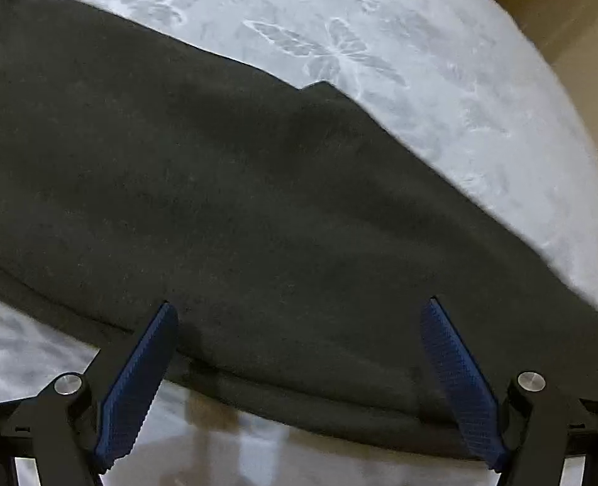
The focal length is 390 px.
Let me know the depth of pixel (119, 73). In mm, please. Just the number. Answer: 186
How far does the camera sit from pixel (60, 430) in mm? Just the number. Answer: 59
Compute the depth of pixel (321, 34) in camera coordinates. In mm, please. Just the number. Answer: 341
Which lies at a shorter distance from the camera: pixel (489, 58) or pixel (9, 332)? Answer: pixel (9, 332)
